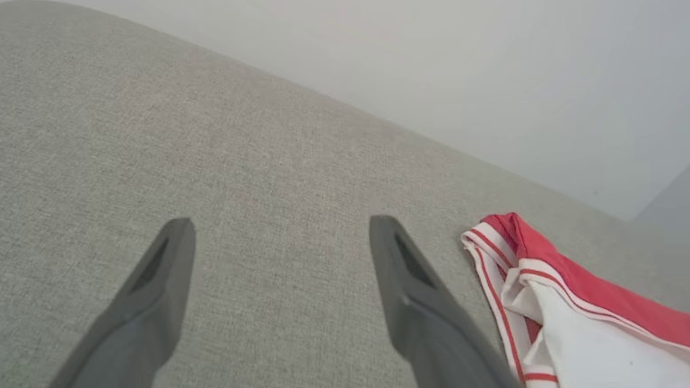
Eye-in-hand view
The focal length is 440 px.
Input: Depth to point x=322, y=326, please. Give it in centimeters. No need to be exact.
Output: It's roughly 23 centimeters from the lens.
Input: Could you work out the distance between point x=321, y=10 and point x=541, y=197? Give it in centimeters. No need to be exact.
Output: ~37 centimeters
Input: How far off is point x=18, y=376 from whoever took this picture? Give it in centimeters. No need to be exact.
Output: About 16 centimeters.
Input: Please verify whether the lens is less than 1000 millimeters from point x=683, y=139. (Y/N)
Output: Y.
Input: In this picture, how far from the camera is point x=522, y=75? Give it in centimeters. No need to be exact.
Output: 66 centimeters, roughly.
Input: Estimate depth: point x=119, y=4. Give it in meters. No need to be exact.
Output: Approximately 0.56 meters.
